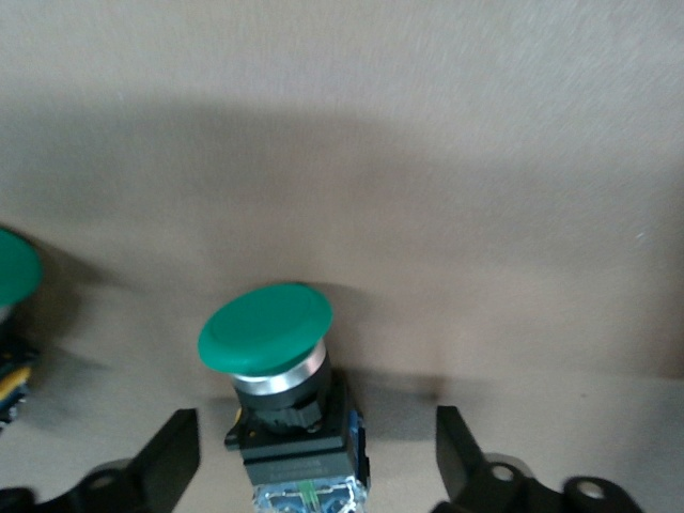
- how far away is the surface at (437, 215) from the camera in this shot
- 12.6 cm
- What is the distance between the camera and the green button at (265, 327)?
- 11.5 cm
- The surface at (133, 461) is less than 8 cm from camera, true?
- No
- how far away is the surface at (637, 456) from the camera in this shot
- 15.8 cm
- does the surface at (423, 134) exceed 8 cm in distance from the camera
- Yes
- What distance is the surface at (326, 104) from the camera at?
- 11.5 cm
